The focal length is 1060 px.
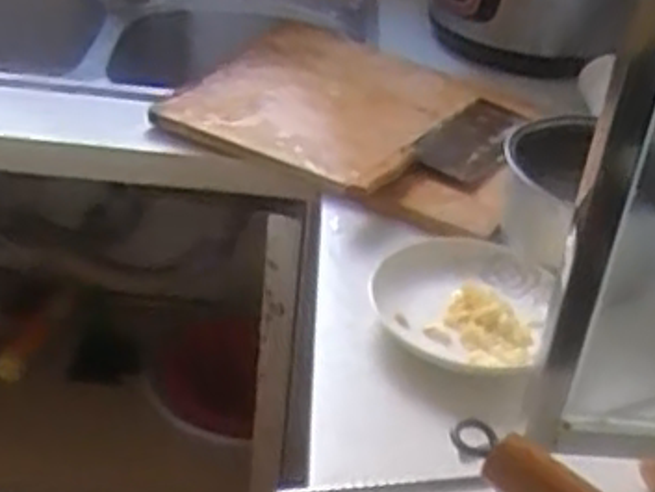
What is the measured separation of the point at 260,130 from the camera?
111.9 cm

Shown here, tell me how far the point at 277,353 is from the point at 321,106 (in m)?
0.310

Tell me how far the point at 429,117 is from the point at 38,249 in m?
0.625

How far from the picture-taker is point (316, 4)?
58.28 inches

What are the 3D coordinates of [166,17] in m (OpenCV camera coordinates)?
(-0.217, -0.306, 1.433)

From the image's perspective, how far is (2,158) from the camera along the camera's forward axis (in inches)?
42.77

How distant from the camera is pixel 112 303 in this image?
1.937 meters

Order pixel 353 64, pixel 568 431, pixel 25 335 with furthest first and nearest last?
pixel 25 335
pixel 353 64
pixel 568 431

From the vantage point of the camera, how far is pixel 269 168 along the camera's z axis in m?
1.078

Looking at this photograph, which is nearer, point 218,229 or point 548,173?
point 548,173

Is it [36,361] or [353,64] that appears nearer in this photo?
[353,64]

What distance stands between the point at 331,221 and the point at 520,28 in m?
0.478

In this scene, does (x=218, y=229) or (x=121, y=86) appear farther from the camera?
(x=218, y=229)

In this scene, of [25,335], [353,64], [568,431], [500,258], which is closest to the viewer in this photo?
[568,431]

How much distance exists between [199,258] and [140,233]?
0.091m

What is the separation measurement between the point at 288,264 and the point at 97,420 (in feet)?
1.861

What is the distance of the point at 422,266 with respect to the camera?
95.2 centimetres

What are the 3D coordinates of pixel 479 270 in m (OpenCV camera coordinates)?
(0.138, 0.022, 0.954)

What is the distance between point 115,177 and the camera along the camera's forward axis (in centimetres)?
109.2

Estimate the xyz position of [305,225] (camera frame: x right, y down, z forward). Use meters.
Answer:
(-0.024, -0.022, 1.154)

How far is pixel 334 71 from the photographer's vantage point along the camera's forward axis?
127.8 cm

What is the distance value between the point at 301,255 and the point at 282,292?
6.3 centimetres

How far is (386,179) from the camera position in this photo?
1040 mm
